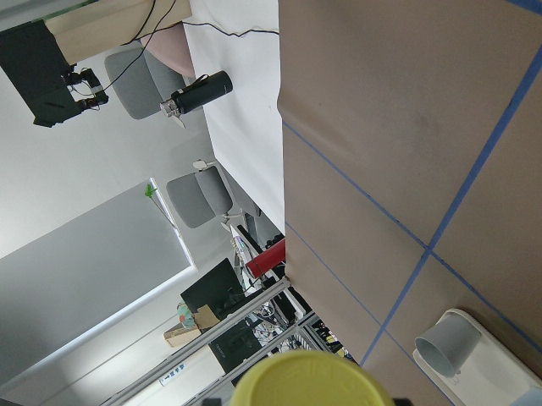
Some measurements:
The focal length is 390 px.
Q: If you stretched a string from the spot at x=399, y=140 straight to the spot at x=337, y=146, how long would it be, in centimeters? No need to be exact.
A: 16 cm
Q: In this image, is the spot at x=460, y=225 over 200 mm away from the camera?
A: yes
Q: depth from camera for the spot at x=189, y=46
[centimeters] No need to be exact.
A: 138 cm
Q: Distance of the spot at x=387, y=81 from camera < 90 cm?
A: yes
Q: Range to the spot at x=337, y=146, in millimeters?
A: 715 mm
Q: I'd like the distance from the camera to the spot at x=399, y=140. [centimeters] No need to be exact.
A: 57 cm
